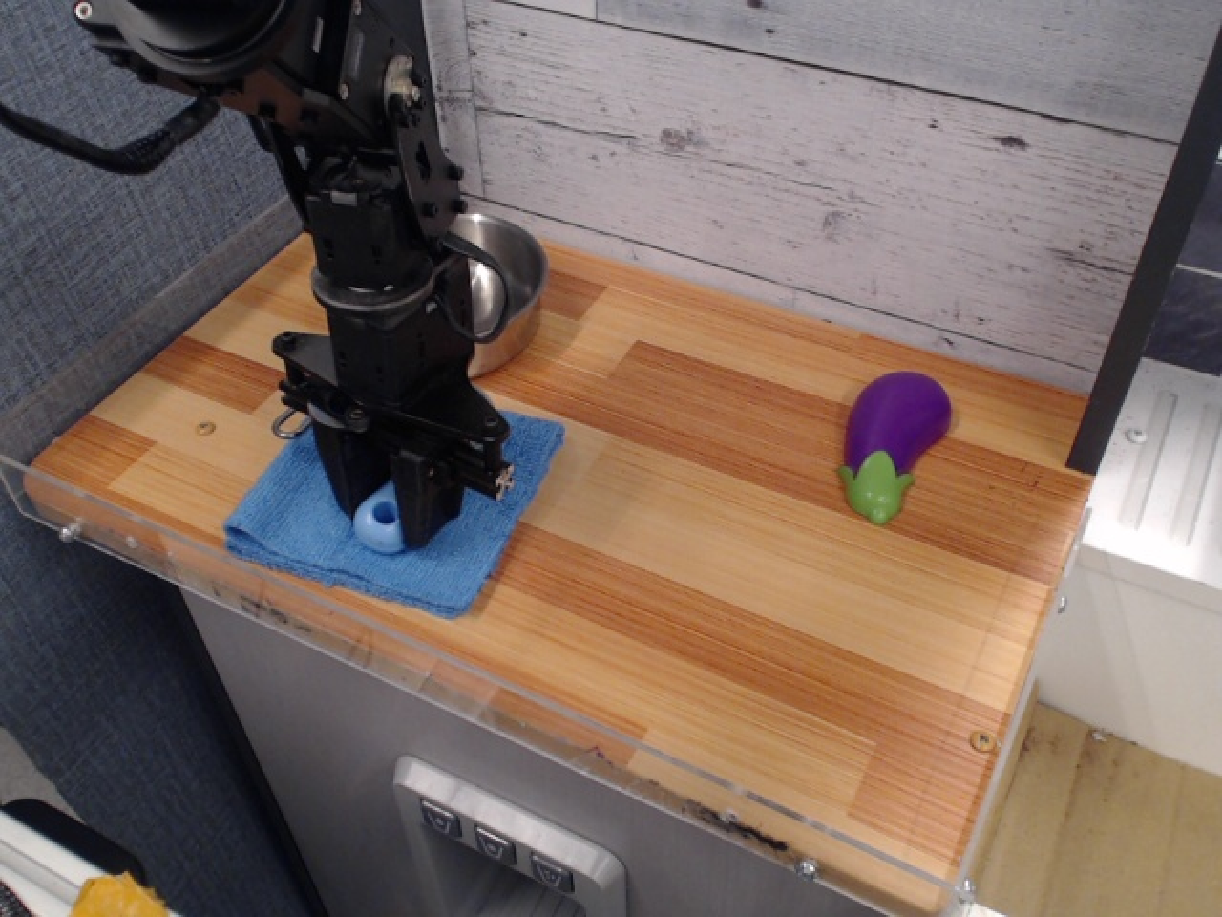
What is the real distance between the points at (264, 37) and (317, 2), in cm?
3.6
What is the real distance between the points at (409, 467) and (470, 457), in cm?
2.2
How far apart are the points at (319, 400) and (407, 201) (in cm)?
10.4
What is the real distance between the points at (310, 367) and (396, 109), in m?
0.120
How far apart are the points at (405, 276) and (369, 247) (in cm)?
1.8
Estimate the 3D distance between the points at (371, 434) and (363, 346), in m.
0.048
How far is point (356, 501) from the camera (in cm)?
45.3
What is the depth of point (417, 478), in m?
0.411
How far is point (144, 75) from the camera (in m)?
0.300
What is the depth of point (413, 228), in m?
0.363
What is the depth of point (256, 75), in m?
0.279
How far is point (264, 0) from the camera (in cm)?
25.6
